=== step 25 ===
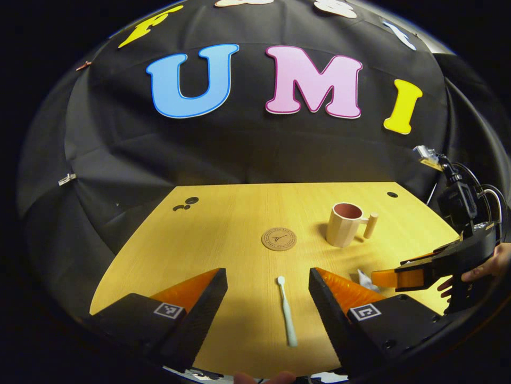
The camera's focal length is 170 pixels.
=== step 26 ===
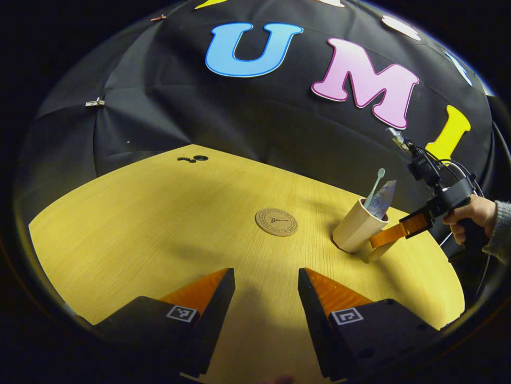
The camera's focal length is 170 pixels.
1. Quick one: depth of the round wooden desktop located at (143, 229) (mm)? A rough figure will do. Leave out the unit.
232
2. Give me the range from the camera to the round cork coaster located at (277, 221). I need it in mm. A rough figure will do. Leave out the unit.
333
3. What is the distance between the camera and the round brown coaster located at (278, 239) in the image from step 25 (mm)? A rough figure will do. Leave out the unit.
416
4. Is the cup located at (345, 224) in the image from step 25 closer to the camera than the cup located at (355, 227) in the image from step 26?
No.
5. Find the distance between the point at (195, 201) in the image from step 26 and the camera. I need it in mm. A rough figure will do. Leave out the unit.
340
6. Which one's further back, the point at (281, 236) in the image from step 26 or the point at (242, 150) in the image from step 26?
point at (242, 150) in the image from step 26
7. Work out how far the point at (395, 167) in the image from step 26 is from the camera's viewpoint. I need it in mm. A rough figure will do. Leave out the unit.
476
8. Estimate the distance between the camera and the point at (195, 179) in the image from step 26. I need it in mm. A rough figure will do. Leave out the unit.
433
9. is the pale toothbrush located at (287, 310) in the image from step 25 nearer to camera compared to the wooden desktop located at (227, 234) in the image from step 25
Yes.
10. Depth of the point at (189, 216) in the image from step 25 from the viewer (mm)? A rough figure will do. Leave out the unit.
527
